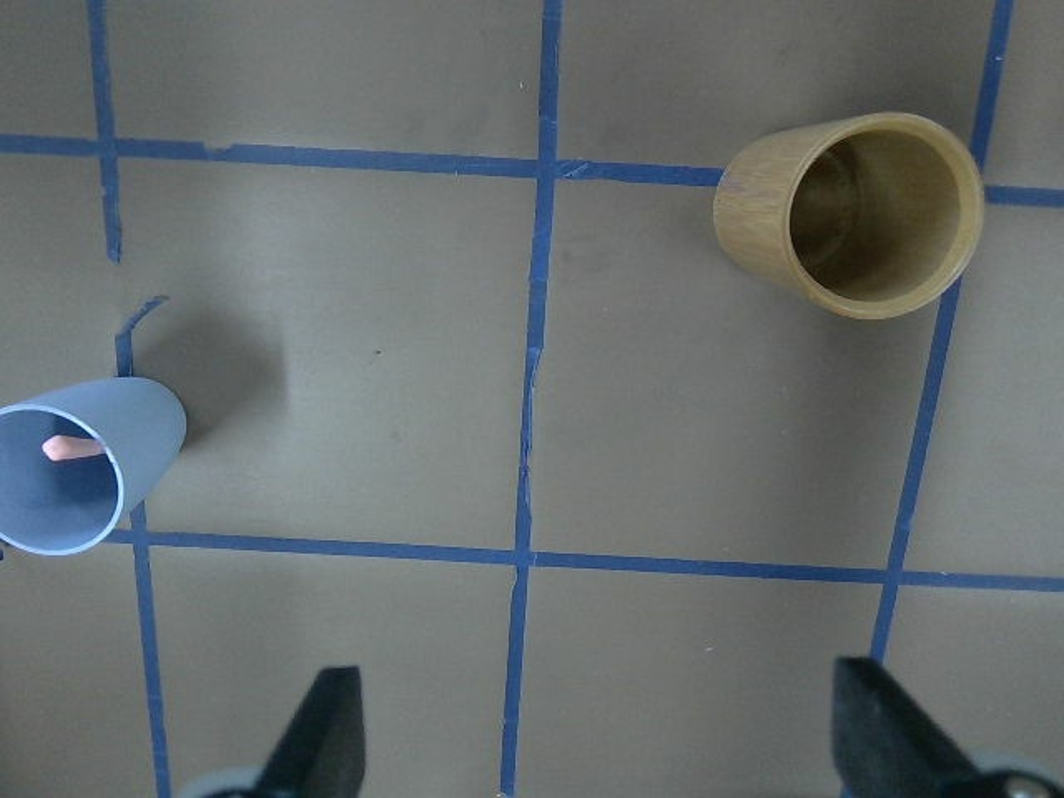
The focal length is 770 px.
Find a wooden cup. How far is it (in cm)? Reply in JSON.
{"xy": [855, 211], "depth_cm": 41.7}
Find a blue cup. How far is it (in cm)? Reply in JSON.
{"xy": [60, 507], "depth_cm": 41.2}
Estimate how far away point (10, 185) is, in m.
0.437
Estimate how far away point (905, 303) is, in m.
0.326
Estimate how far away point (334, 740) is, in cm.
12.5
